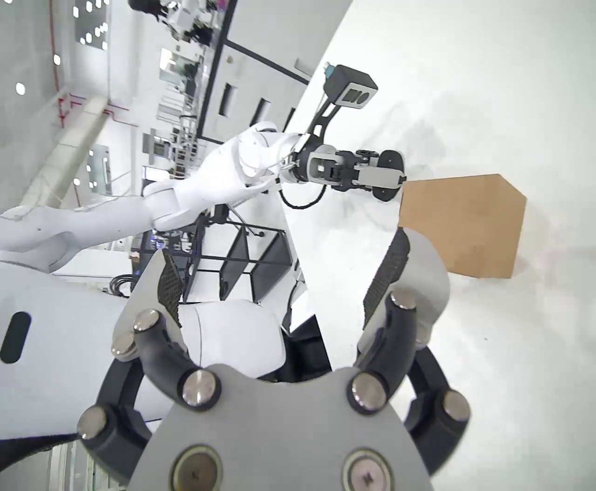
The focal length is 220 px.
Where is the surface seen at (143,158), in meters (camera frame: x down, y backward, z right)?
(-1.891, -5.191, -3.453)

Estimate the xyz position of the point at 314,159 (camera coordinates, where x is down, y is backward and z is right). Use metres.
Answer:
(-0.105, -0.298, 0.032)

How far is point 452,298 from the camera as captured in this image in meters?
0.248

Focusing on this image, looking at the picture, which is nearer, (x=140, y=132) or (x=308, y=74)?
(x=308, y=74)

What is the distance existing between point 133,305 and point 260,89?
0.929m

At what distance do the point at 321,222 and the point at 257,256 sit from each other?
73.64 inches

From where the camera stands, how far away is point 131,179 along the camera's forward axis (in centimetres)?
520.0

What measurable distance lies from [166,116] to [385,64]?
5952mm

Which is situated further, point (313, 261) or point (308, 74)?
point (308, 74)

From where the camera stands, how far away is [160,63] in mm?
4404

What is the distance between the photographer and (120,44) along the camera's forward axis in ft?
13.332

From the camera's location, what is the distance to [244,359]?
1.468 feet

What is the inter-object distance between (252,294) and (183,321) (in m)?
1.917

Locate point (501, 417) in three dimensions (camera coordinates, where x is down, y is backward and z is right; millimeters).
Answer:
(172, -190, 204)

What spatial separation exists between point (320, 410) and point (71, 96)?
7.344 metres

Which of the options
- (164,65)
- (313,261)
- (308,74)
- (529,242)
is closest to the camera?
(529,242)

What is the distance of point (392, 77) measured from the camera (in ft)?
1.173

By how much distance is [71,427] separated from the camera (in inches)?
10.91

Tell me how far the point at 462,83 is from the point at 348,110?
0.714 ft

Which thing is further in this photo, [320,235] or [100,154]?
[100,154]

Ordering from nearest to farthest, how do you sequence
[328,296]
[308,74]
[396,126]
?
[396,126] → [328,296] → [308,74]

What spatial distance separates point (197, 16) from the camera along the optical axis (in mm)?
1299

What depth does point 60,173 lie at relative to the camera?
153.65 inches
